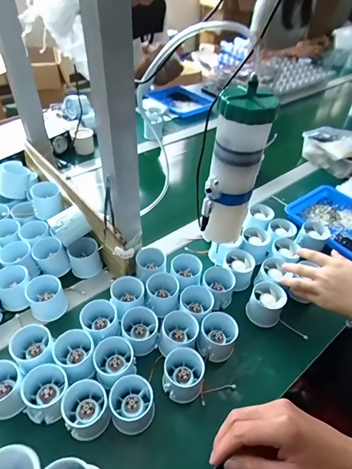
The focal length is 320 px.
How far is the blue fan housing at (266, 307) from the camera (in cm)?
50.9
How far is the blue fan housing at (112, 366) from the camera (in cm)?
42.2
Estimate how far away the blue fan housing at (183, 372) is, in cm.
42.7
